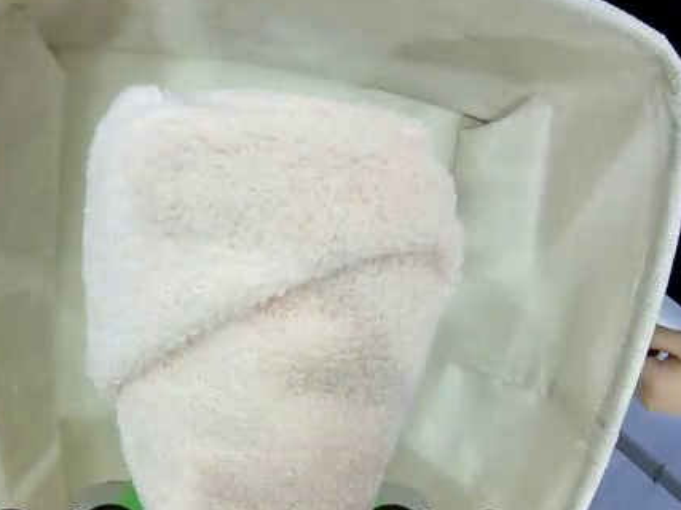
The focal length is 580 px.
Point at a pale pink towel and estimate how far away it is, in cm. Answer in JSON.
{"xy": [267, 327], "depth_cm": 9.2}
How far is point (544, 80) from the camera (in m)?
0.199
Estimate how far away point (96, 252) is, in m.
0.097
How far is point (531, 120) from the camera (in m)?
0.217
